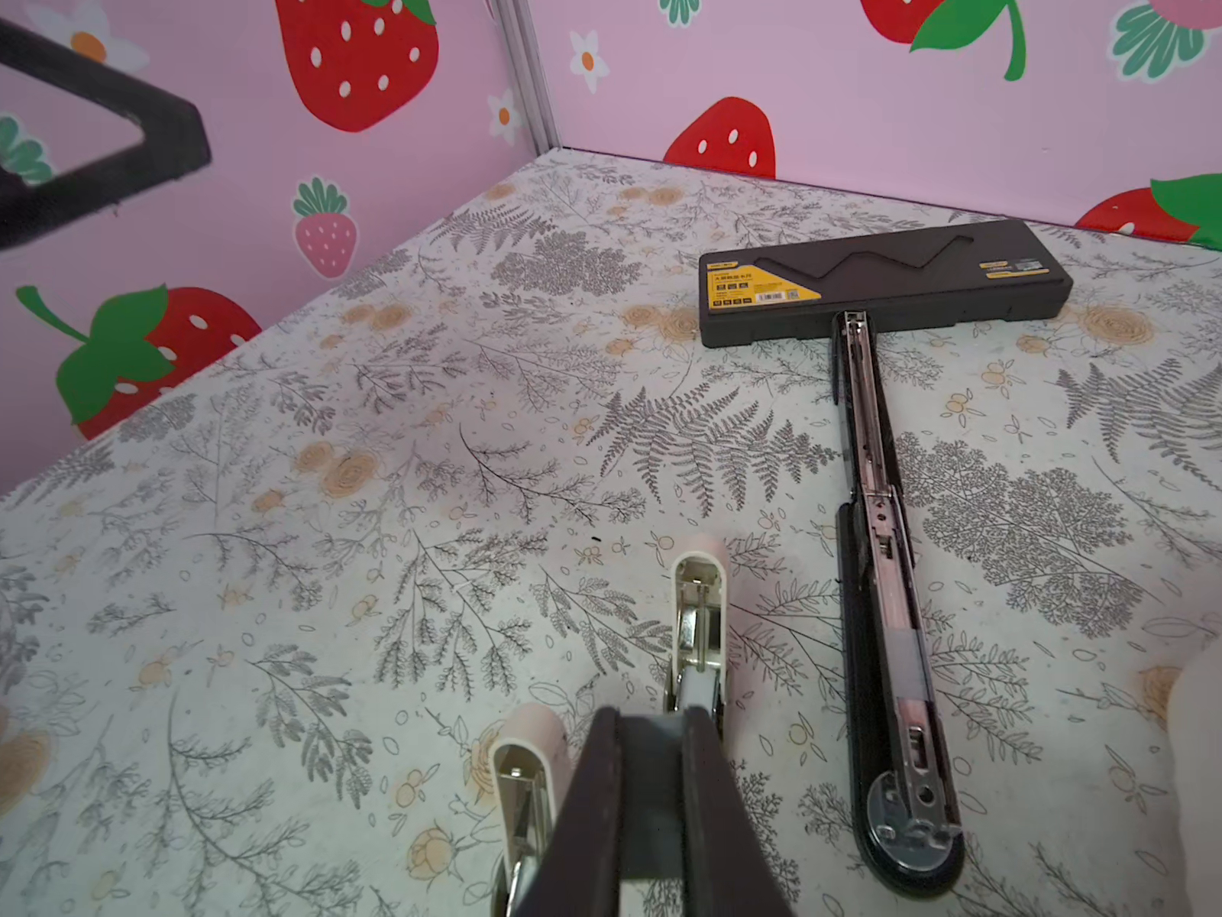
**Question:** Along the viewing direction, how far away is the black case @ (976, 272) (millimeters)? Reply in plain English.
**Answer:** The depth is 357 mm.

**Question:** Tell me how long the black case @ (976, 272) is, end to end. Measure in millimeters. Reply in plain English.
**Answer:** 246 mm, roughly.

